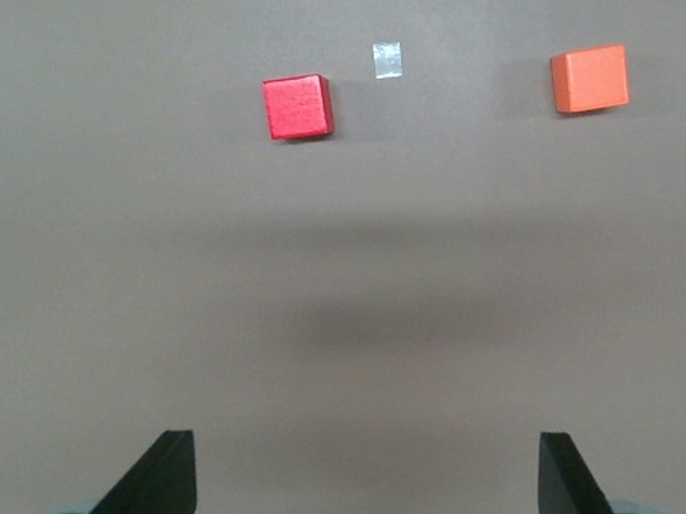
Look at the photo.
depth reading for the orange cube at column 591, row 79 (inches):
19.0
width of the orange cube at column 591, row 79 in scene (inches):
2.5
